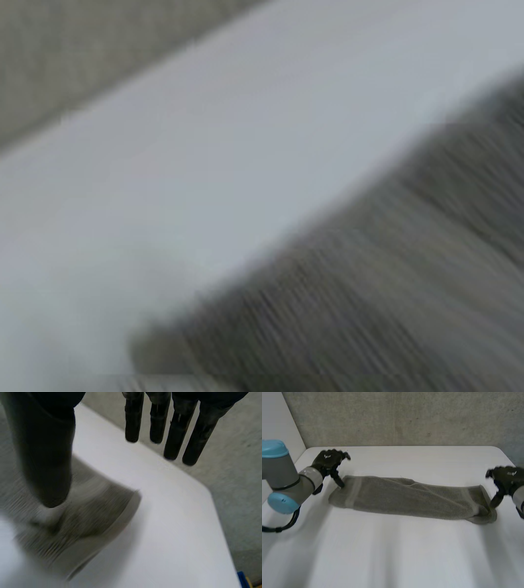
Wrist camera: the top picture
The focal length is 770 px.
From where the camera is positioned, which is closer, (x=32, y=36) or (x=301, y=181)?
(x=301, y=181)

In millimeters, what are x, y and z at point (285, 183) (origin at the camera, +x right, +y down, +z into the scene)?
(11, -7, 379)

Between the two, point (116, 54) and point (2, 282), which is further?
point (116, 54)

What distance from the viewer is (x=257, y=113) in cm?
44.8

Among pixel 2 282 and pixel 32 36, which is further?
pixel 32 36

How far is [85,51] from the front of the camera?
0.547m

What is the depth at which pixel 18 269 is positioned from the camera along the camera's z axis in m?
0.408

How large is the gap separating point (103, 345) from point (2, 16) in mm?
279

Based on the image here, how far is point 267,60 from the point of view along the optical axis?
0.509 m

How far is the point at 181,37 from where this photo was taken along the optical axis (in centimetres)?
58.2

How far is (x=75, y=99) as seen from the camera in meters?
0.552

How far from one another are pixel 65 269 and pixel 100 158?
0.344 feet

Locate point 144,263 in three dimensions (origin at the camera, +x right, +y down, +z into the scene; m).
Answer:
(-0.056, 0.032, 0.370)

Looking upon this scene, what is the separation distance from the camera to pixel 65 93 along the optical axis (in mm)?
548

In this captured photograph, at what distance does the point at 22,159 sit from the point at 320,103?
217mm

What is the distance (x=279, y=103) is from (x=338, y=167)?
0.091 metres

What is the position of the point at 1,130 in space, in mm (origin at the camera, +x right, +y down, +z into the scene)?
(-185, -46, 531)

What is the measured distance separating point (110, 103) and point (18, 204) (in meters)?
0.114

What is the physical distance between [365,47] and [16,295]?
0.247m

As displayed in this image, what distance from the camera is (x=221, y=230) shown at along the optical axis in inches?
14.48

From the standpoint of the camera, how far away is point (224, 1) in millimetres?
593
